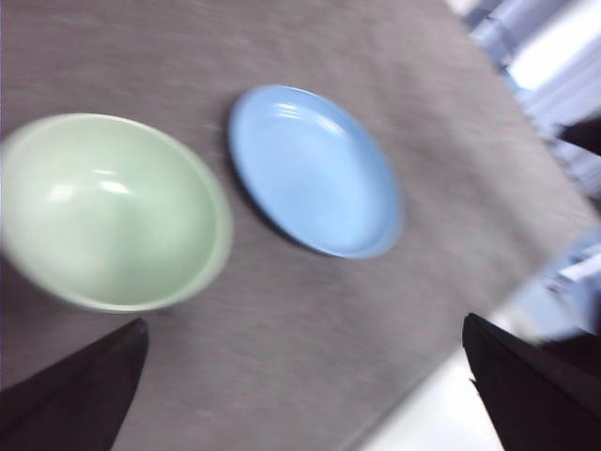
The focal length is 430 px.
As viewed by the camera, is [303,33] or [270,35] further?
[303,33]

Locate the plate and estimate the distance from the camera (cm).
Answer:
[315,169], 46.0 cm

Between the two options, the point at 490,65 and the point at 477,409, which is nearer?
the point at 477,409

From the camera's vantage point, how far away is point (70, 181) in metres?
0.302

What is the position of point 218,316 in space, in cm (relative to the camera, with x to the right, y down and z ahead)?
(-6.9, 6.9, 32.8)

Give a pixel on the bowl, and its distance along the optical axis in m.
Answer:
[108,211], 0.315 m

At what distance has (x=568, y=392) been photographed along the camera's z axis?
80 mm

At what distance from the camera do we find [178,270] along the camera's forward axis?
11.57 inches

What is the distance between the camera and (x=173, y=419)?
279 millimetres

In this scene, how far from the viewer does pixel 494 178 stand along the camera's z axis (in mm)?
698

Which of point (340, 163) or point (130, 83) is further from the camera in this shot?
point (340, 163)

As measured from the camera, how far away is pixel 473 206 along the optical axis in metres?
0.621

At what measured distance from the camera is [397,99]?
638 millimetres

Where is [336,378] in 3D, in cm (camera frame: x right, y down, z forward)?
(2.5, 12.9, 36.2)

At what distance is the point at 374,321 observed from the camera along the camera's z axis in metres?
0.413

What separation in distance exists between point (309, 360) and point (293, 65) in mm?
358

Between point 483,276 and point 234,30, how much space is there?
16.91 inches

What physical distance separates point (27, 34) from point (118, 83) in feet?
0.245

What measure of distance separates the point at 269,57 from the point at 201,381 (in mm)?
375
